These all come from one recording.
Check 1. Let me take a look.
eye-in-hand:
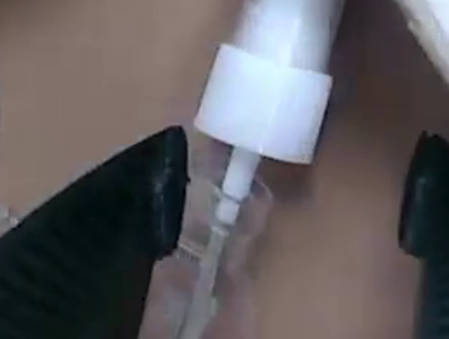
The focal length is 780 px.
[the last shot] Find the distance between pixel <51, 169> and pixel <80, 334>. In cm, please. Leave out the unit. 10.1
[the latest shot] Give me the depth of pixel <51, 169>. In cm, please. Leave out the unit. 19.3
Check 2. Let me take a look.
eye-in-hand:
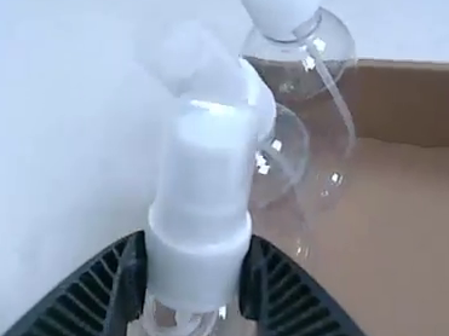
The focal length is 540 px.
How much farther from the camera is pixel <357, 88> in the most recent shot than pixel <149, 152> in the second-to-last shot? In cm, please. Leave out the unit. 10.2
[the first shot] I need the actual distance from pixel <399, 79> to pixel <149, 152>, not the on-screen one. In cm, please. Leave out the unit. 5.7
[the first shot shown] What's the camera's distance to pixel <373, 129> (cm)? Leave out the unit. 16.4
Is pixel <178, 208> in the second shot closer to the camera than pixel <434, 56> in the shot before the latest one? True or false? True.
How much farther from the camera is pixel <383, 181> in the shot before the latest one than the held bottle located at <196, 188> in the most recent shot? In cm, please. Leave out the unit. 4.0
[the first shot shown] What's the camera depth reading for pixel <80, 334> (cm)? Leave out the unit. 9.7
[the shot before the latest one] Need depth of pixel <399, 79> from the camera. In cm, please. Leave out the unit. 16.0
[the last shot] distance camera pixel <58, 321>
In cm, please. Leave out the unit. 10.4
